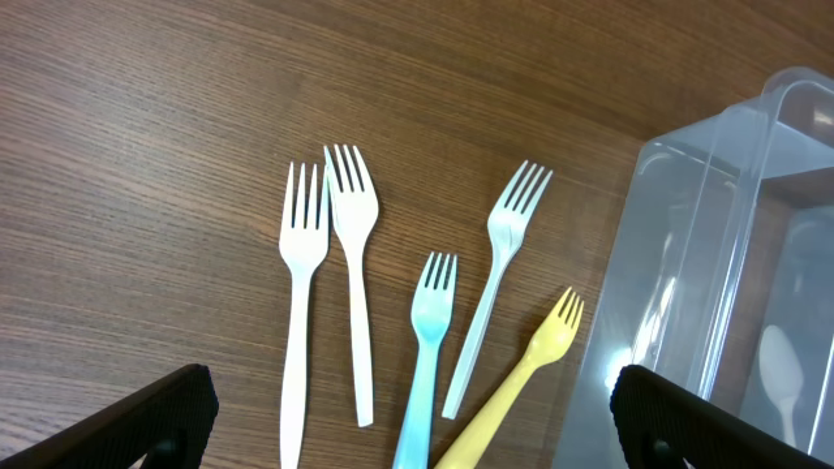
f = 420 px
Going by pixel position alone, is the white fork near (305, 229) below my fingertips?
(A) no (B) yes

A

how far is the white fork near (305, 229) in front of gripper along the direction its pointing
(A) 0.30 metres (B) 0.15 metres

B

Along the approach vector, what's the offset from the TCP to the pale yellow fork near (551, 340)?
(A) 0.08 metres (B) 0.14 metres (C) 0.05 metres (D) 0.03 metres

B

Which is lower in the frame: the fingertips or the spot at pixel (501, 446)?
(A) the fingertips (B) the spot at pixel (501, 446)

B

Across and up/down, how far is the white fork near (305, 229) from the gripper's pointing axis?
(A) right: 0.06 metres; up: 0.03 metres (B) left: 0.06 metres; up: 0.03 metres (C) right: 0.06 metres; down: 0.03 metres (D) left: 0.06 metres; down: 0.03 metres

D

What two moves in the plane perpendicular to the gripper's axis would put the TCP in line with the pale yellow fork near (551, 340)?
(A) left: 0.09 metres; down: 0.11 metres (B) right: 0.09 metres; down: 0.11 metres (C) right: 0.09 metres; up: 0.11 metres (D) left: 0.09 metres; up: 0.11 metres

B

